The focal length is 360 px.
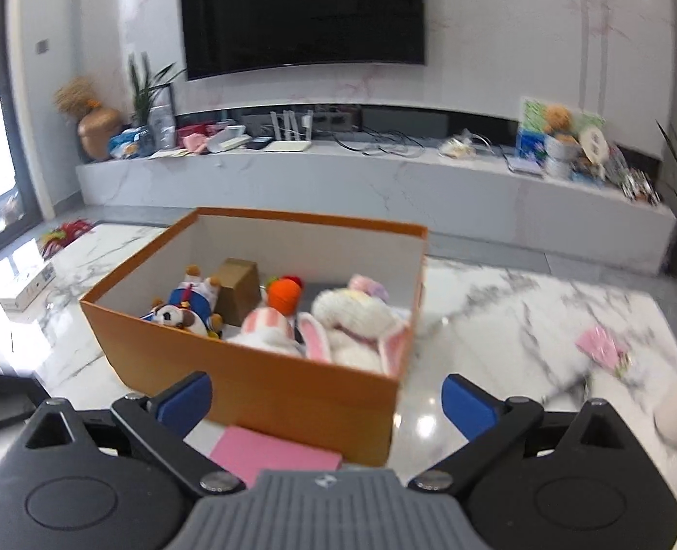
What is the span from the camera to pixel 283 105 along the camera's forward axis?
1660mm

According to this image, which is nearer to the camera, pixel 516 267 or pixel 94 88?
pixel 516 267

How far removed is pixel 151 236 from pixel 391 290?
0.495m

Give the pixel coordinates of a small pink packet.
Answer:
(601, 345)

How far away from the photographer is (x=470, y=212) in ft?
4.596

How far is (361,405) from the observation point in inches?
9.08

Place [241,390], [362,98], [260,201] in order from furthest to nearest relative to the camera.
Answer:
[260,201], [362,98], [241,390]

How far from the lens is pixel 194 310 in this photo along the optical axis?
341 millimetres

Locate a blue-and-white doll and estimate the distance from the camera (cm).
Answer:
(187,304), 34.2 cm

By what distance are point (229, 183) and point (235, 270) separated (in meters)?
1.411

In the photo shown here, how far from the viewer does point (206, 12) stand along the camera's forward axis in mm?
1354

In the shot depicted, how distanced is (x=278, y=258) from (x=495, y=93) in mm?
1390

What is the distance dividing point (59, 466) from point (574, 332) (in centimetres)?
50.1

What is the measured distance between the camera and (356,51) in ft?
4.333

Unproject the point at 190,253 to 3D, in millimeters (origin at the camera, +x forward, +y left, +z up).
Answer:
(442, 190, 29)

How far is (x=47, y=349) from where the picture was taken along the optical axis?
0.388 meters

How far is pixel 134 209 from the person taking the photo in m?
1.930

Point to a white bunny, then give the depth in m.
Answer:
[359,321], 0.285 m

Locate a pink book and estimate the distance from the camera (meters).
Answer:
(276, 453), 0.266 meters

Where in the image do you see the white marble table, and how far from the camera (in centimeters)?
[504,330], 40.6 centimeters

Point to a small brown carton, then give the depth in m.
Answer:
[239, 287], 0.402 m

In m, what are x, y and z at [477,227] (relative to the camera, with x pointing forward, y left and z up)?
(1.424, -0.574, 0.200)

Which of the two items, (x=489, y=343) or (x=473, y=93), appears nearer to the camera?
(x=489, y=343)
